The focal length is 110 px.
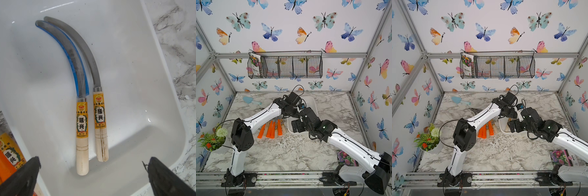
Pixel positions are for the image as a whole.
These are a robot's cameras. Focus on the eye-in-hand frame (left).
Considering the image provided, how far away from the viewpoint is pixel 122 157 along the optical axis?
0.781ft

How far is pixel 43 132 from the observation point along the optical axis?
0.667ft

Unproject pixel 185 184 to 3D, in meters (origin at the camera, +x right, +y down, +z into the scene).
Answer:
(0.048, 0.045, 0.062)

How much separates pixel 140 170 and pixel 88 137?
109mm

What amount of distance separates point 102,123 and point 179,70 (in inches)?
9.40

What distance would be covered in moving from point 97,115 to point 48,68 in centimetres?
12.5

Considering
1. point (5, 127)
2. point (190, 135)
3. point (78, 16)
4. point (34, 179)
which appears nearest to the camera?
point (34, 179)

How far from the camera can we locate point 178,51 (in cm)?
29.1

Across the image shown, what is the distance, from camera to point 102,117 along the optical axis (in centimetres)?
20.8

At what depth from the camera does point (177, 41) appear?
29.1 cm

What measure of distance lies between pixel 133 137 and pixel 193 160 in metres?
0.194

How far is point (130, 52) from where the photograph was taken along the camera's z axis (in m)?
0.235

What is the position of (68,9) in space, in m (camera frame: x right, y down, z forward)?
(-0.057, -0.162, 0.213)

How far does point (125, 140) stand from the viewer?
246 mm

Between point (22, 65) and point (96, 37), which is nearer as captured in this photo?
point (22, 65)

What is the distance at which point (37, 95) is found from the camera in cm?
20.1

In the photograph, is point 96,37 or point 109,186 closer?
point 109,186
